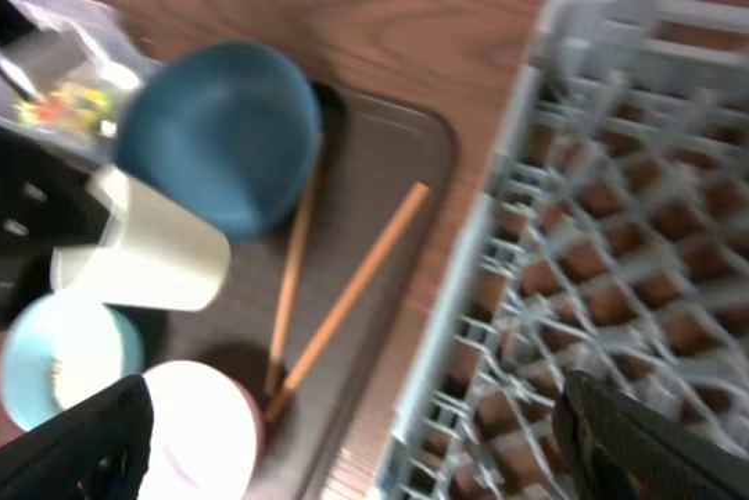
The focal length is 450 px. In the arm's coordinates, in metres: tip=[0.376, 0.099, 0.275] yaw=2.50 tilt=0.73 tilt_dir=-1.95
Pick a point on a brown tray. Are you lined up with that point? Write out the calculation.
Brown tray: at (389, 140)
Spot straight below the gripper: (417, 389)
Gap right in the image ≈ -0.026 m
Gap up in the image ≈ 0.217 m
Image right, in the arm's axes = (cos(yaw), sin(yaw)) = (cos(2.50), sin(2.50)) = (-0.801, 0.598)
Image up, in the arm's axes = (-sin(yaw), cos(yaw)) = (-0.598, -0.801)
Move = gap right × image right + gap up × image up = -0.026 × (-0.801, 0.598) + 0.217 × (-0.598, -0.801) = (-0.109, -0.189) m
Target = tip + move = (0.376, 0.099) + (-0.109, -0.189) = (0.267, -0.090) m
Length of the move = √((-0.109)² + (-0.189)²) = 0.218 m
Lined up (within 0.02 m)? 0.218 ≥ 0.02, so no
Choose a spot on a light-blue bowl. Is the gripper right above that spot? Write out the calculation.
Light-blue bowl: at (65, 327)
Spot straight below the gripper: (417, 389)
Gap right in the image ≈ -0.329 m
Gap up in the image ≈ 0.048 m
Image right, in the arm's axes = (cos(yaw), sin(yaw)) = (cos(2.50), sin(2.50)) = (-0.801, 0.598)
Image up, in the arm's axes = (-sin(yaw), cos(yaw)) = (-0.598, -0.801)
Move = gap right × image right + gap up × image up = -0.329 × (-0.801, 0.598) + 0.048 × (-0.598, -0.801) = (0.235, -0.235) m
Target = tip + move = (0.376, 0.099) + (0.235, -0.235) = (0.611, -0.136) m
Length of the move = √(0.235² + (-0.235)²) = 0.332 m
Lined up (within 0.02 m)? 0.332 ≥ 0.02, so no
